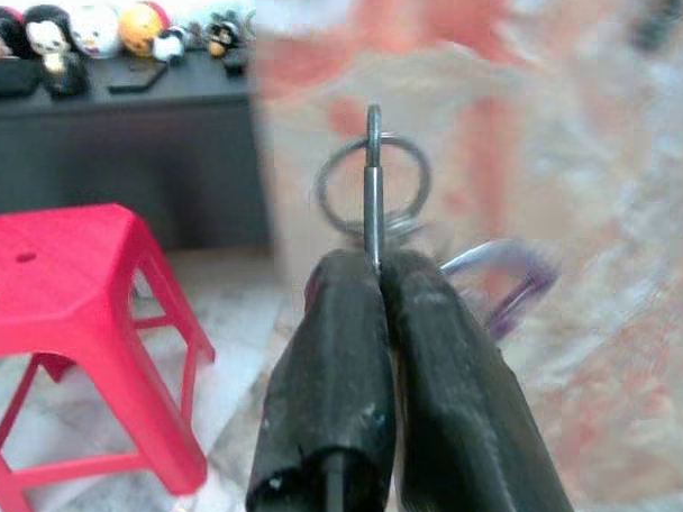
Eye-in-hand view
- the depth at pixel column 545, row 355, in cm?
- 35.6 cm
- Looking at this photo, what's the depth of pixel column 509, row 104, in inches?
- 9.3 in
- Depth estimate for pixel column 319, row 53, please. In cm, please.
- 20.5 cm
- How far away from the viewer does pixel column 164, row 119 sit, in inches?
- 32.2 in
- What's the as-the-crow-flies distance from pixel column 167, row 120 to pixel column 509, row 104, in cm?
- 73.0 cm
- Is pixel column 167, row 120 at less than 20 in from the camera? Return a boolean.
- False
